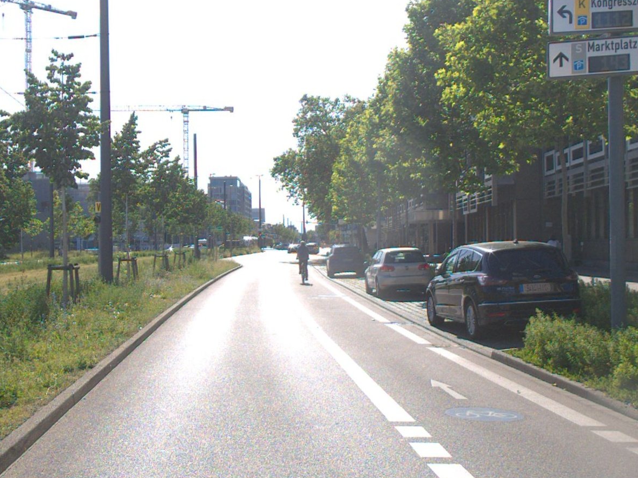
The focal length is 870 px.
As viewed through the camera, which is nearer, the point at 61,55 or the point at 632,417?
the point at 632,417

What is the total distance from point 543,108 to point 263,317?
7.55 meters

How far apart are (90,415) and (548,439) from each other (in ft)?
13.2

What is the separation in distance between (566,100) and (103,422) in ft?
49.6

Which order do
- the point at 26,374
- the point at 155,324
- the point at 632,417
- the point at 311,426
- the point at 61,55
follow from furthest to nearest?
the point at 61,55, the point at 155,324, the point at 26,374, the point at 632,417, the point at 311,426

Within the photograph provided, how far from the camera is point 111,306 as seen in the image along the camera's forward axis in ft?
57.9

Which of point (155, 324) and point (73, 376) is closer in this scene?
point (73, 376)

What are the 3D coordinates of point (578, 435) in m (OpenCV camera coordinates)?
(2.22, 1.61, 7.69)

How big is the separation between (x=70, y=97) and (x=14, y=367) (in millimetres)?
11351

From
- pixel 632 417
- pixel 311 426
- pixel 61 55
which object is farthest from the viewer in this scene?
pixel 61 55

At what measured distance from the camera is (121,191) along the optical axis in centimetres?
2990

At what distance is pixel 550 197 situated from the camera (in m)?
46.9

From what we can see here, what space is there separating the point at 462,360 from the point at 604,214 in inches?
1187

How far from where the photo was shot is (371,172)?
136 ft

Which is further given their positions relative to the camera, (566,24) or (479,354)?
(479,354)

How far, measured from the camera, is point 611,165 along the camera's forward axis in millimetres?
39682

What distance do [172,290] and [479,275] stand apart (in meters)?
13.5

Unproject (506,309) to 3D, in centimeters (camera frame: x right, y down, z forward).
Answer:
(318, 114, 1519)

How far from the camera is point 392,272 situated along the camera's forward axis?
27.6 meters

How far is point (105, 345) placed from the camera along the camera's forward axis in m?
12.5

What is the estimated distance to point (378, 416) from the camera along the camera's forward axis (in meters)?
8.27

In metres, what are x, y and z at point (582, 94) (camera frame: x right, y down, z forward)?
(5.64, -2.96, 19.31)

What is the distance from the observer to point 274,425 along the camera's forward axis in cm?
775
